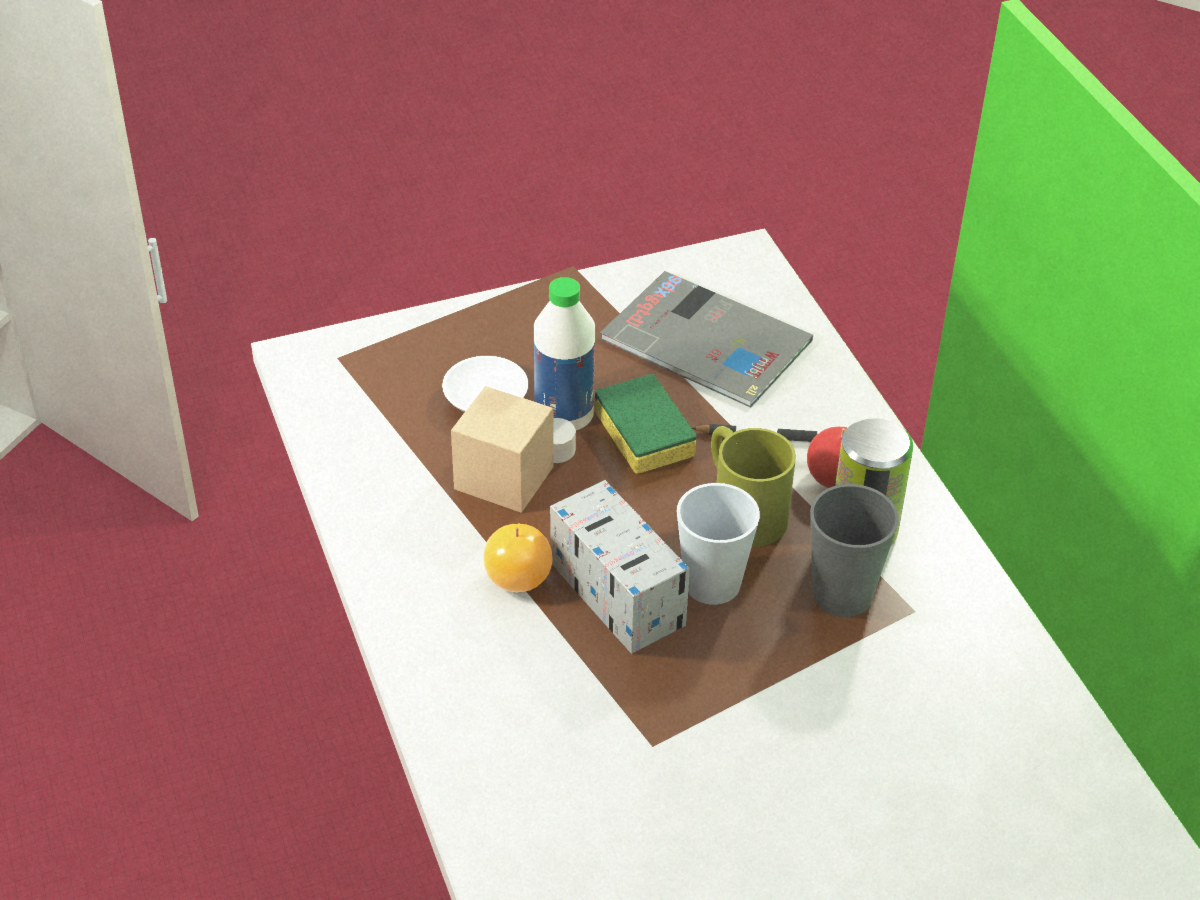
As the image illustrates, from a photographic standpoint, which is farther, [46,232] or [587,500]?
[46,232]

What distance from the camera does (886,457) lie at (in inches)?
69.72

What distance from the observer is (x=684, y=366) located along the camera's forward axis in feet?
6.649

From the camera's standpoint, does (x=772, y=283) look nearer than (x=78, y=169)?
Yes

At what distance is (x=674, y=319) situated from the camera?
6.827 feet

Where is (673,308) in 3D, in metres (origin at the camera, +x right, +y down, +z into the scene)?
(0.080, -0.153, 2.094)

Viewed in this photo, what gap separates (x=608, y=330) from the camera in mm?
2066

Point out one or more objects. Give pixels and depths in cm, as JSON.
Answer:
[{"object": "mug", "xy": [758, 463], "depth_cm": 187.4}, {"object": "bottle", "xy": [565, 355], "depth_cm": 189.4}]

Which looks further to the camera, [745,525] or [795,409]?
[795,409]

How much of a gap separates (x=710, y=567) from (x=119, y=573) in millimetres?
1435

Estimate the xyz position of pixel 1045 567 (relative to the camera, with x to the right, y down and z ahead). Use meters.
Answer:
(0.540, 0.143, 2.347)

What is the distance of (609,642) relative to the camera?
5.797 feet

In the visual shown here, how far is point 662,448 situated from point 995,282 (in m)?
0.594

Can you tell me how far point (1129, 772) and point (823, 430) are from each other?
1.462 feet

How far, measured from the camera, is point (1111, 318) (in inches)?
81.44

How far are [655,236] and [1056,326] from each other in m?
1.438

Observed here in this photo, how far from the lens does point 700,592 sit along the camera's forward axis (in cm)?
179.2

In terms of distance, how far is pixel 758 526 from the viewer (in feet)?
6.023
